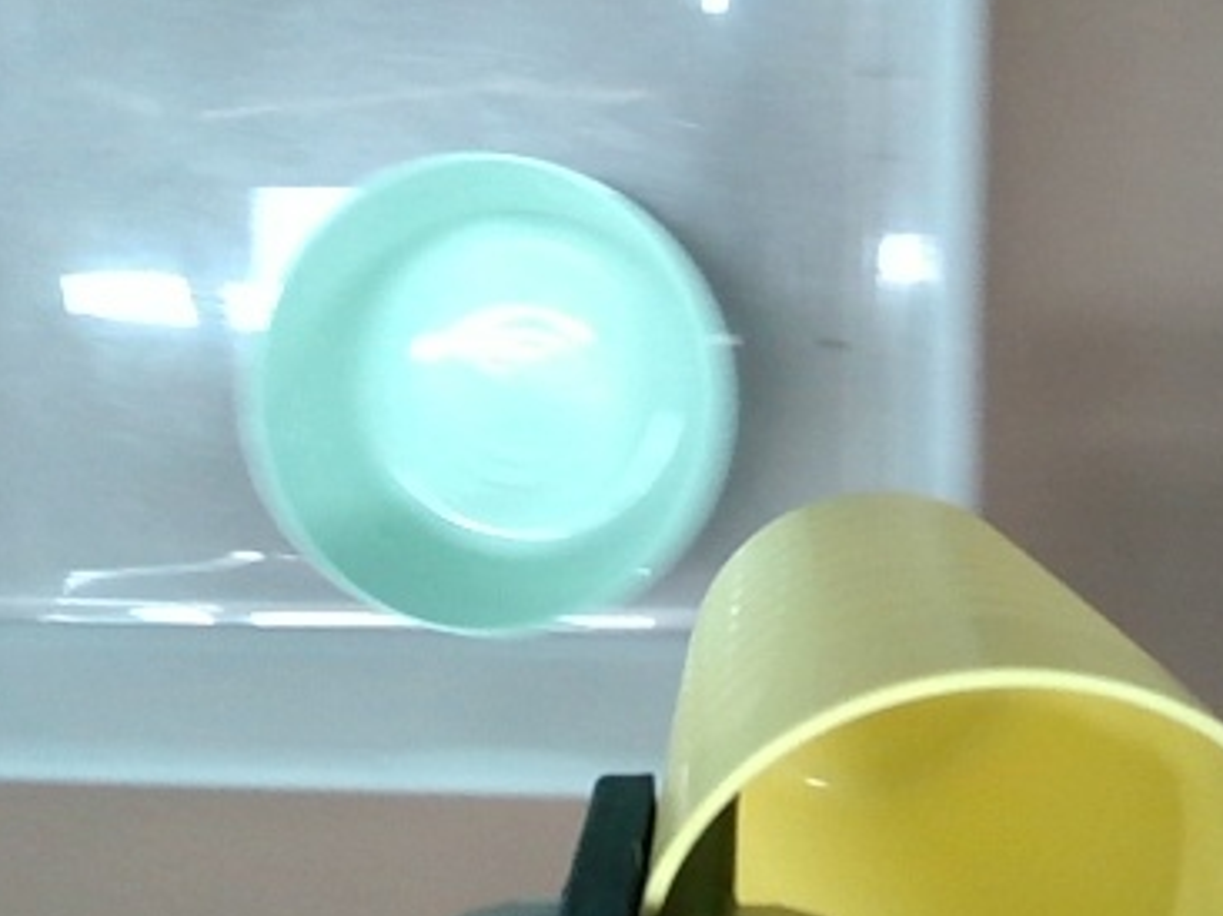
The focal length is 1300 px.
Query: Quick check: width of the bowl in millimeters? Roughly is fine.
Result: 126 mm
Query: How far back from the lens is the cup in millimeters? Roughly is fine.
Result: 208 mm
Query: For this image, determine the depth of the bowl. Measure in millimeters. Roughly is fine.
Result: 366 mm
